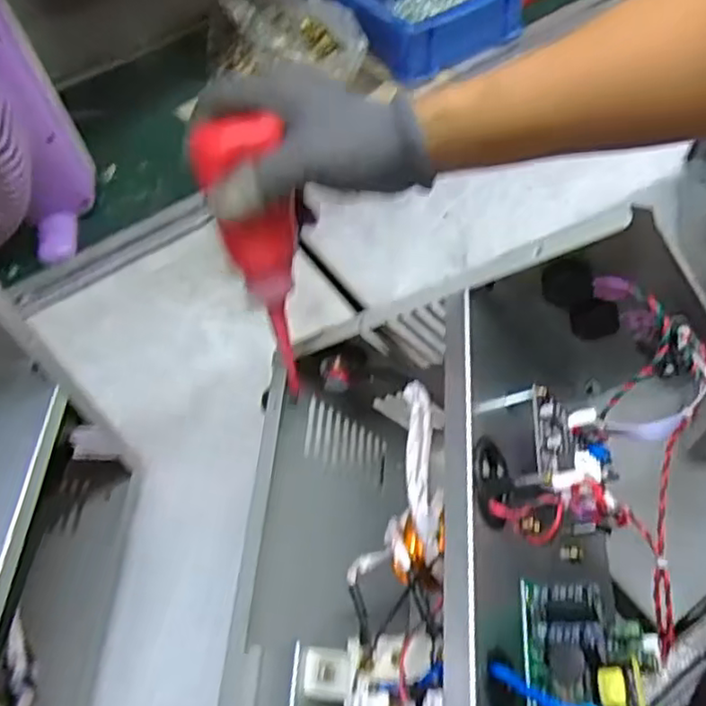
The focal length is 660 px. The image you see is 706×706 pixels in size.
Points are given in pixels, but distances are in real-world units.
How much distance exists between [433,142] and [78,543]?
416 mm

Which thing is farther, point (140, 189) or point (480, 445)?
point (140, 189)

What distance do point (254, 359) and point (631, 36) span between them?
0.430m

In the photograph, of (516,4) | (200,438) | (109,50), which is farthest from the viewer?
(109,50)

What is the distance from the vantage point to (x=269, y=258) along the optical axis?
373 millimetres

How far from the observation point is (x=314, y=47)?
85.2 cm

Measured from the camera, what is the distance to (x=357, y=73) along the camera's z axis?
2.677 feet

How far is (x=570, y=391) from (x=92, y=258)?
52.7 cm

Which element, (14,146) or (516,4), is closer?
(14,146)

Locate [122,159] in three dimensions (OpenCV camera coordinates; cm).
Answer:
(-28.3, -23.8, 81.0)

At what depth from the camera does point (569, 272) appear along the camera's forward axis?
0.367m

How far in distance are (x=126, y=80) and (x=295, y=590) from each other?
31.04 inches

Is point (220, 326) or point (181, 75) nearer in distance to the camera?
point (220, 326)

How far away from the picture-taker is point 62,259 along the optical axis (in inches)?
28.55

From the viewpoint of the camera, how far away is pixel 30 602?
1.649ft

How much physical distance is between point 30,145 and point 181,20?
0.436m

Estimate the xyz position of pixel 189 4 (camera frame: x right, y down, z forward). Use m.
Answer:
(-0.238, -0.509, 0.960)

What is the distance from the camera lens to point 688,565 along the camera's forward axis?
0.520 m

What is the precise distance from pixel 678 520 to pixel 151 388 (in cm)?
47.8

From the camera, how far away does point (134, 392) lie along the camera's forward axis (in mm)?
625

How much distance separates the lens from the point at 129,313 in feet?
2.239

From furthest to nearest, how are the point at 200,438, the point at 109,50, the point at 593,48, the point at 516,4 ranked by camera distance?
the point at 109,50 → the point at 516,4 → the point at 200,438 → the point at 593,48

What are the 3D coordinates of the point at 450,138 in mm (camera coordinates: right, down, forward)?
(53, -117, 360)
